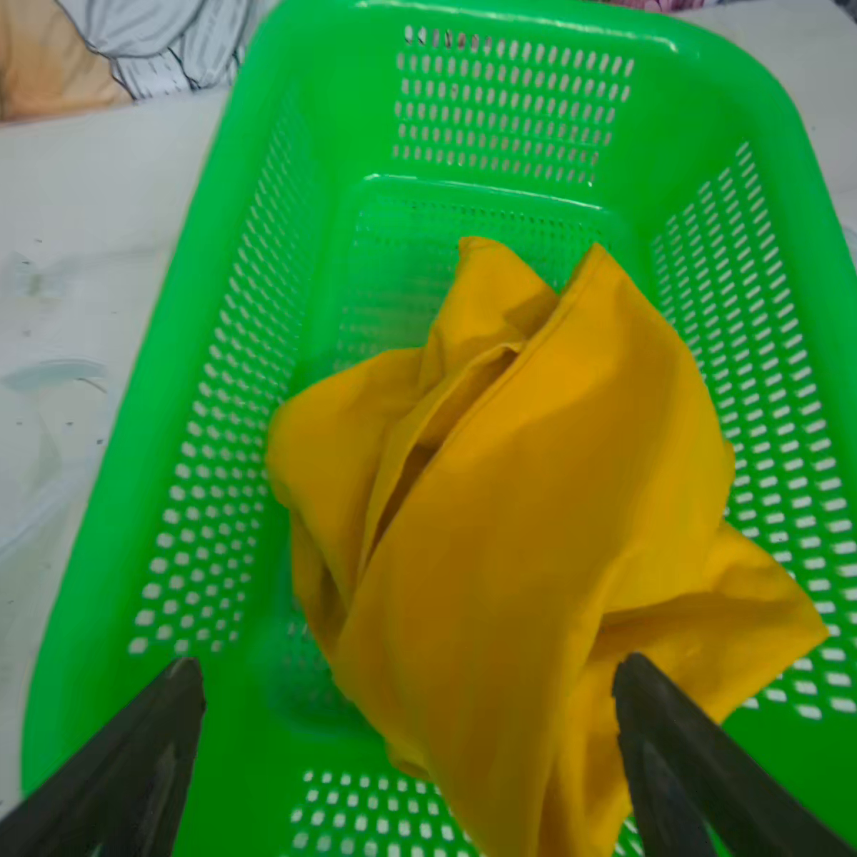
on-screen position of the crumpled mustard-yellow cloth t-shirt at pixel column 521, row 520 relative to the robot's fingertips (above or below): Above
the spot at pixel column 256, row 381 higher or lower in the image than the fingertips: Higher
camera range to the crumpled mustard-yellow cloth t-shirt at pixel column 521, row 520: 0.169 metres
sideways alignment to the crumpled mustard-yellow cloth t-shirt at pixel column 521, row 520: Right: 0.041 metres
